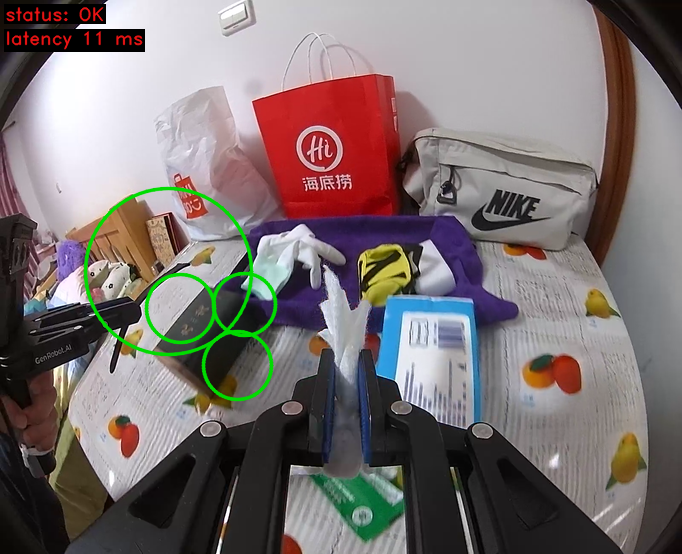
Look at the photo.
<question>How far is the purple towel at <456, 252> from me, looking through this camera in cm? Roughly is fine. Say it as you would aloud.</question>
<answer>thirty-three centimetres</answer>
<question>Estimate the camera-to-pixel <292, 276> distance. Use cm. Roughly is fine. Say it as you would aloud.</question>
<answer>thirty-eight centimetres</answer>
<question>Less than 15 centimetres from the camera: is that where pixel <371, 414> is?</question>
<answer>yes</answer>
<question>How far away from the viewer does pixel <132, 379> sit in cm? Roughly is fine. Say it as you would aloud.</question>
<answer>twenty-nine centimetres</answer>
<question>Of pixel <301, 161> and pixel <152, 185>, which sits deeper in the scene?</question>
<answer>pixel <152, 185></answer>
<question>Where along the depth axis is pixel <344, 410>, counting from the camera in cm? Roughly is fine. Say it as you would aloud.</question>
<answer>ten centimetres</answer>
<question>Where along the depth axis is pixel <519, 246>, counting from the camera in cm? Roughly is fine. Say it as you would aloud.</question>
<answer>thirty-eight centimetres</answer>
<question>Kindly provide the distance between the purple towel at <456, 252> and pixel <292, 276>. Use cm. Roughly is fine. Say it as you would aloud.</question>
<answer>twenty-four centimetres</answer>
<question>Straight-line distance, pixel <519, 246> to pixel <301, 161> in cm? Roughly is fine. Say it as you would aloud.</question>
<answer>forty-one centimetres</answer>
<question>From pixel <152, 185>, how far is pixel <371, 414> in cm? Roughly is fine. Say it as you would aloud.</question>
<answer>one hundred two centimetres</answer>
